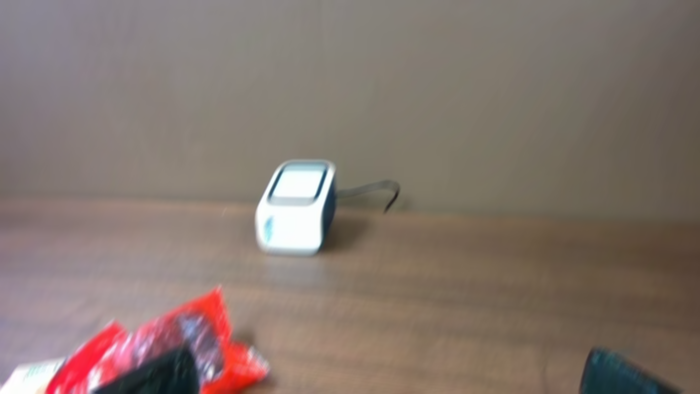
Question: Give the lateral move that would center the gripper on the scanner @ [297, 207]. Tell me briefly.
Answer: About 12.2 cm left, I think.

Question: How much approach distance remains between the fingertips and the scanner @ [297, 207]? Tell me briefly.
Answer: It's 40.0 cm.

